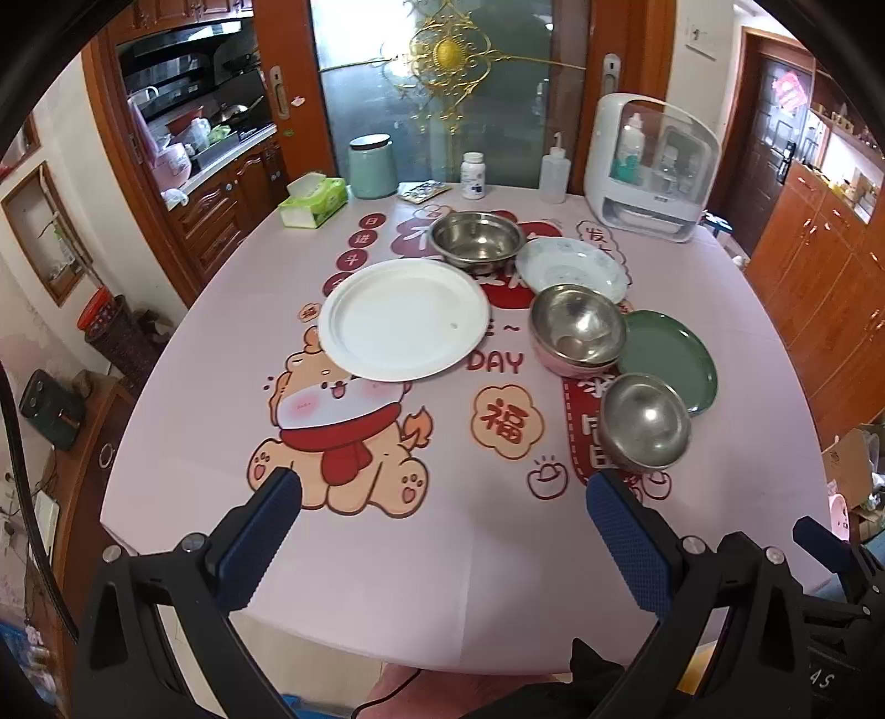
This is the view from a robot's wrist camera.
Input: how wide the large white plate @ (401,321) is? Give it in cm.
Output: 22.9 centimeters
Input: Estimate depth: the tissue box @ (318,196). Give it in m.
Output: 0.609 meters
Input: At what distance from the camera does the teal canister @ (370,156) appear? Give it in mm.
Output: 608 millimeters
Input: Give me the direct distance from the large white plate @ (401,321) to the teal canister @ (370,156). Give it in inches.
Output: 17.0 inches
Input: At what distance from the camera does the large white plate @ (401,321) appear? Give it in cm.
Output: 45.9 centimeters
